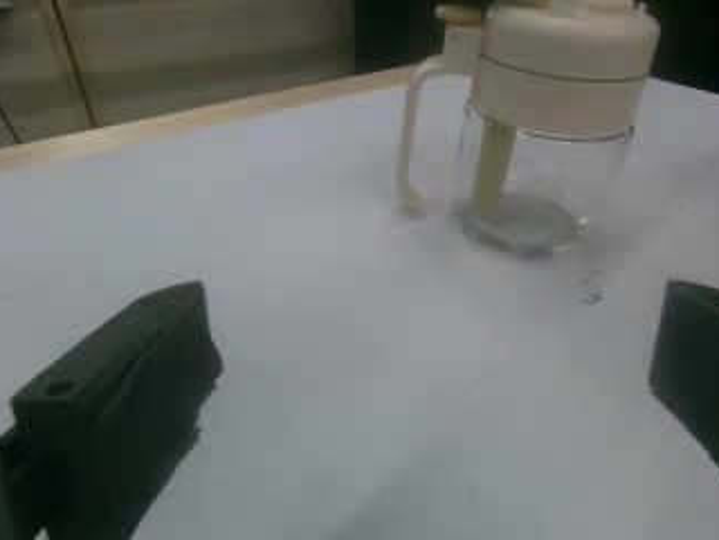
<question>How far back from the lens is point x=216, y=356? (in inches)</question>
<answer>3.5 in</answer>
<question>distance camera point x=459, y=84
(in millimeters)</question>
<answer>498 mm</answer>
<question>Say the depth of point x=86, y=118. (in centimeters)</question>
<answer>132.9 cm</answer>
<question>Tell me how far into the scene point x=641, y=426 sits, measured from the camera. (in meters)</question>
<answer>0.177 m</answer>
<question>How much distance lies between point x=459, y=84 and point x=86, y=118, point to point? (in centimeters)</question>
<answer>119.4 cm</answer>
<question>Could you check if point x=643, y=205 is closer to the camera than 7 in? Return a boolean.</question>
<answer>false</answer>
